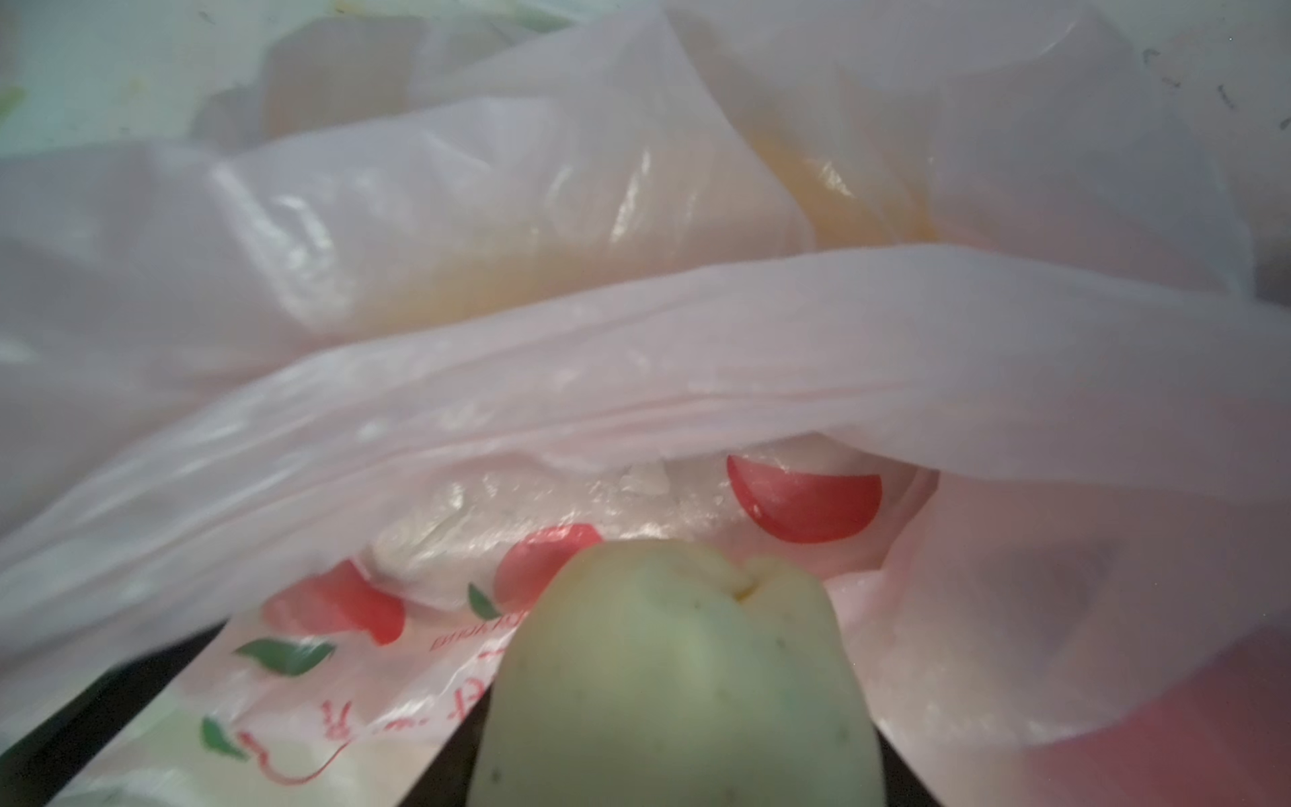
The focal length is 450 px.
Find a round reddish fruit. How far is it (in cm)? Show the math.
Location: (513, 598)
Edges: (495, 600), (580, 523)
Span in pixels = sqrt((580 - 495)^2 + (600 - 523)^2) = 115 px
True span: about 4.4 cm
Distance from the camera = focal length * true span / span in pixels = 450 * 4.4 / 115 = 17.2 cm
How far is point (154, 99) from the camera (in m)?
0.210
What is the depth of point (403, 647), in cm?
17.6
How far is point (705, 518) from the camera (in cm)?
18.3
